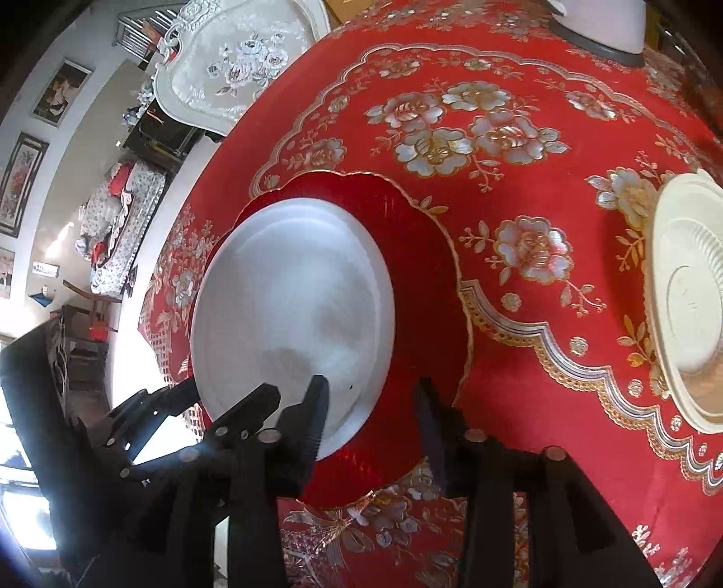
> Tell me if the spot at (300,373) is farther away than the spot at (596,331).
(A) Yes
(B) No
(A)
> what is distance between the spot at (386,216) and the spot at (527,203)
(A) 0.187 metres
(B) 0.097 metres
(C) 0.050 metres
(B)
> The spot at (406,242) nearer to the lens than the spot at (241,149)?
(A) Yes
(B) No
(A)
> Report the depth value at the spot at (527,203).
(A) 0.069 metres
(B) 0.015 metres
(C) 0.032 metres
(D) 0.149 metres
(D)
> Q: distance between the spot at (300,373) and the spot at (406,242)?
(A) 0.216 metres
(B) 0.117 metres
(B)
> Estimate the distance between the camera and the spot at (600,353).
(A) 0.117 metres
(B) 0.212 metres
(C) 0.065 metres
(A)
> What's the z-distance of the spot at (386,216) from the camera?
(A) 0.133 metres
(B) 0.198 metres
(A)
